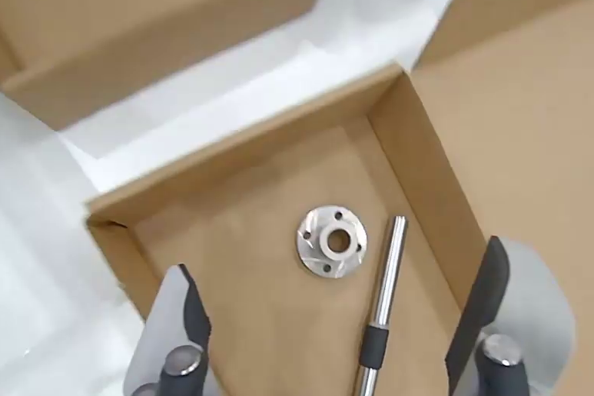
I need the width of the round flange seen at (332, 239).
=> ~2.1 inches
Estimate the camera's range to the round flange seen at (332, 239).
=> ~11.5 inches
